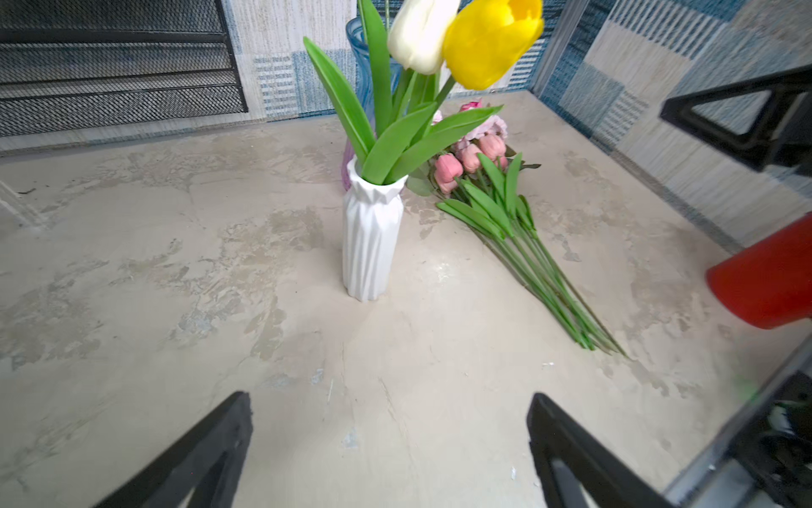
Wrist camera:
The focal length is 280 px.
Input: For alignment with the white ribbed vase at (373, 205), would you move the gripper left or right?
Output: Left
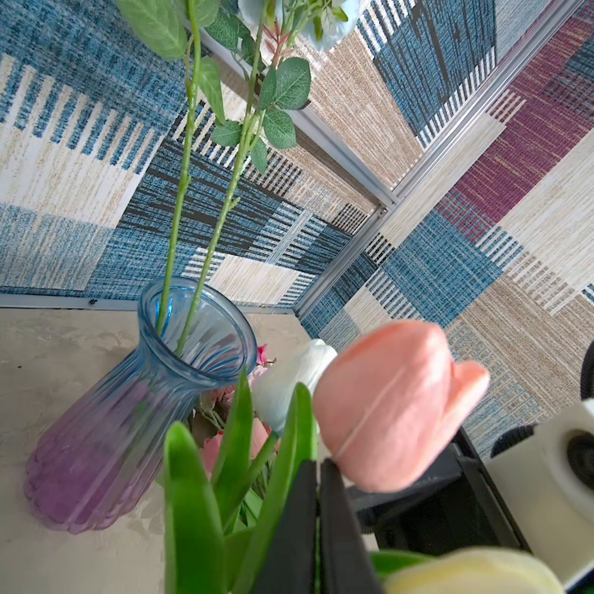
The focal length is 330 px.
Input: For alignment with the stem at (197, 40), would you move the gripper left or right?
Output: Left
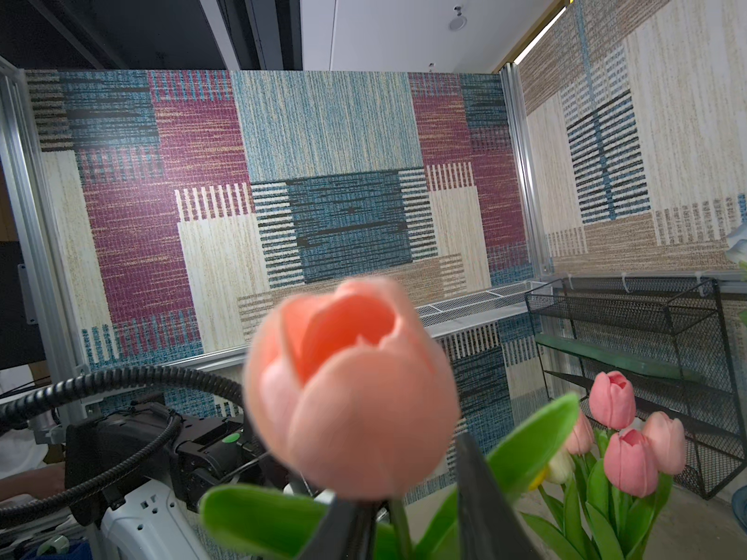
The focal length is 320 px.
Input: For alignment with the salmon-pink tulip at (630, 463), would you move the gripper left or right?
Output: Right
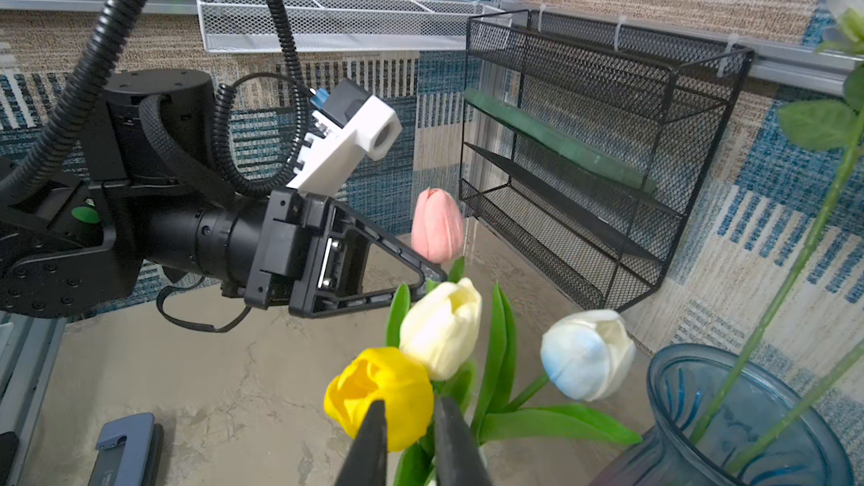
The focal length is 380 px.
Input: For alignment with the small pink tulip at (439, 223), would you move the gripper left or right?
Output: Right
